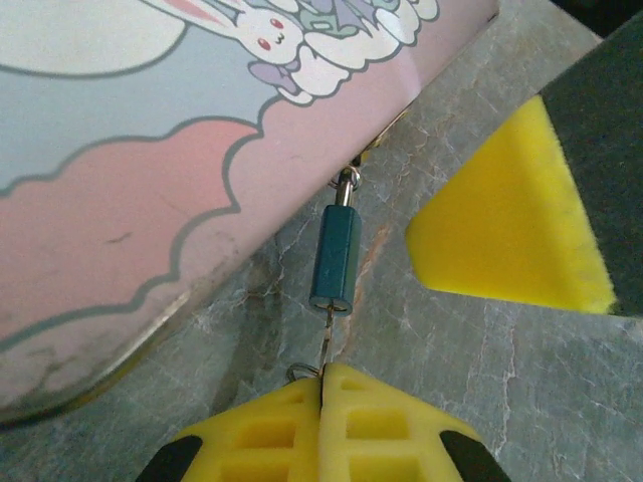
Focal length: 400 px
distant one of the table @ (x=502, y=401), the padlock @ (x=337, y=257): The table.
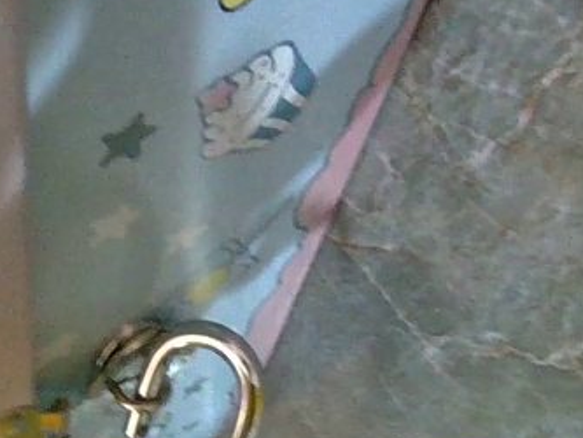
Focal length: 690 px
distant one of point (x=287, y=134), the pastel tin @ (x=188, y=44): Point (x=287, y=134).
